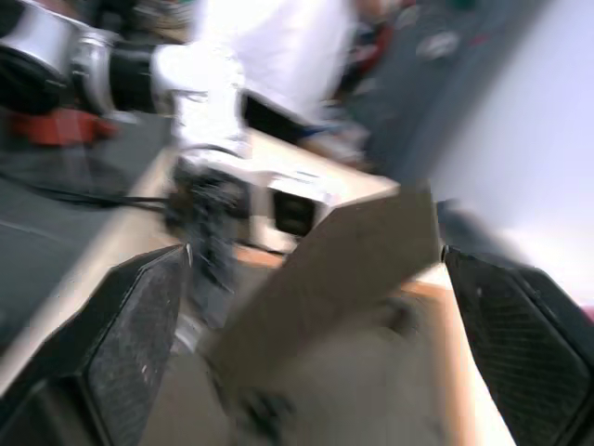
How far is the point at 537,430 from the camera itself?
0.213 ft

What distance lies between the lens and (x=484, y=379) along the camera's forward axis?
0.271ft

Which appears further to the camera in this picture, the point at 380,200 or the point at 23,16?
the point at 23,16

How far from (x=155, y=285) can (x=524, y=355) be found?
75 mm

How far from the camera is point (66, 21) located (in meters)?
0.30

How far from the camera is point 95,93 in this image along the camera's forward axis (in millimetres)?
315

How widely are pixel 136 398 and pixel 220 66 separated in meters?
0.30

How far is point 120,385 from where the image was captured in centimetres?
6.2

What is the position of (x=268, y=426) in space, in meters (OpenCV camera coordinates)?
(-0.016, 0.135, 0.242)

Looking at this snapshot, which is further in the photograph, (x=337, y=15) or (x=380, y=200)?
(x=337, y=15)

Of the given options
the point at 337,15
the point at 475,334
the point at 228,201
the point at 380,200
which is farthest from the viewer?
the point at 337,15

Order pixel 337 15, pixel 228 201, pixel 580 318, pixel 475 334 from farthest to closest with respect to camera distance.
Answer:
pixel 337 15 > pixel 228 201 > pixel 475 334 > pixel 580 318

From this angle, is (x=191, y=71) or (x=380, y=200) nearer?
(x=380, y=200)

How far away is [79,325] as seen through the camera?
62 millimetres

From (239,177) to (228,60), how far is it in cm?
14.3

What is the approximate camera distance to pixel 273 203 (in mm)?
264

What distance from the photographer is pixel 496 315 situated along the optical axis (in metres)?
0.08

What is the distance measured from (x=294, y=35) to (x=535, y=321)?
101.9 centimetres

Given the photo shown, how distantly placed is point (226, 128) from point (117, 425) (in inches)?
10.33

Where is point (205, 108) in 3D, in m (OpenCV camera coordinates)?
(-0.072, -0.095, 0.303)

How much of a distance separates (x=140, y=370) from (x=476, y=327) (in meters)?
0.07

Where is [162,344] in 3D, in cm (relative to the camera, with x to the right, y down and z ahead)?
(-2.9, 2.8, 8.3)

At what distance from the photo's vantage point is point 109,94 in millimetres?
320
